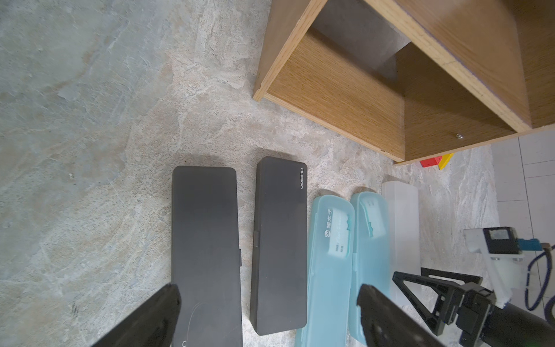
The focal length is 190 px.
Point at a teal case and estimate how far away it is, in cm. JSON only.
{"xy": [371, 240], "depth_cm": 31.1}
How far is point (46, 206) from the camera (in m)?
0.175
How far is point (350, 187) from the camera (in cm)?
33.2
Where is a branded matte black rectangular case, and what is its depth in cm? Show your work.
Position in the image: (278, 284)
Edge pixels: (253, 245), (307, 245)
Size in pixels = 307 - 253 = 54 px
Actual size ~ 7.1 cm
Distance = focal length * actual size / size in pixels = 190 * 7.1 / 54 = 25.0 cm
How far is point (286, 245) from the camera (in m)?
0.243
